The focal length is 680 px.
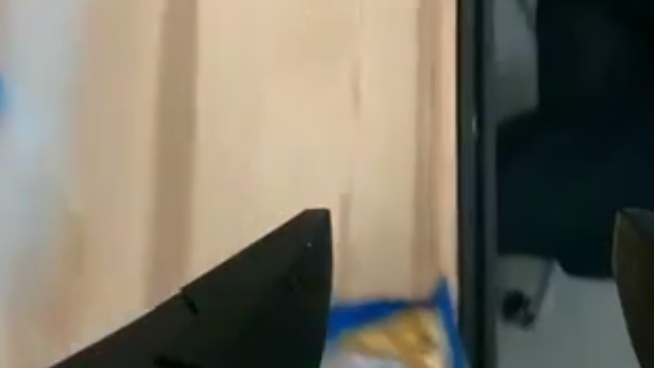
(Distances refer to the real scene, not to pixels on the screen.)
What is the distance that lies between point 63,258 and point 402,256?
15.8 cm

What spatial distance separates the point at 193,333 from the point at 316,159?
0.896 ft

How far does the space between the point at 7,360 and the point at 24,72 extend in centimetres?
11.7

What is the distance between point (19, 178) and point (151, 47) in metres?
0.078

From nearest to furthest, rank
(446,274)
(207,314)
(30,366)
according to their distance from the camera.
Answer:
(207,314) < (30,366) < (446,274)

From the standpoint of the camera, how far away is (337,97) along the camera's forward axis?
0.344 meters

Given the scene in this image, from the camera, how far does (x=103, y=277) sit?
0.304m

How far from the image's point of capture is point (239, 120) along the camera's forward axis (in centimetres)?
32.7

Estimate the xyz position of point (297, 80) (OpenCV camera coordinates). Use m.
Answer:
(-0.014, -0.052, 0.337)

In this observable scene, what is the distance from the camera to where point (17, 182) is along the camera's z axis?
0.970 feet

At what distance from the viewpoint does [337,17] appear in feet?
1.124

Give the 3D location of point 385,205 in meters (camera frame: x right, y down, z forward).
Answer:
(0.031, 0.011, 0.354)

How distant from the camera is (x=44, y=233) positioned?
29.8 cm

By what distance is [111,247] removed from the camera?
0.306m

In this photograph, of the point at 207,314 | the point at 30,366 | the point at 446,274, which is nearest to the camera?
the point at 207,314

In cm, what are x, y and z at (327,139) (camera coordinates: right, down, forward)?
(0.1, -2.3, 34.3)

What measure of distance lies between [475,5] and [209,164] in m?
0.168

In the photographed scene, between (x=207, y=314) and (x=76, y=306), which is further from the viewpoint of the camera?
(x=76, y=306)

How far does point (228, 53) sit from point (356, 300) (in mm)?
135

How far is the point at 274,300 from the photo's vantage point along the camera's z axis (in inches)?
3.05

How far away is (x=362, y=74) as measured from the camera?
348mm

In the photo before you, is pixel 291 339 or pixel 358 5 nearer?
pixel 291 339
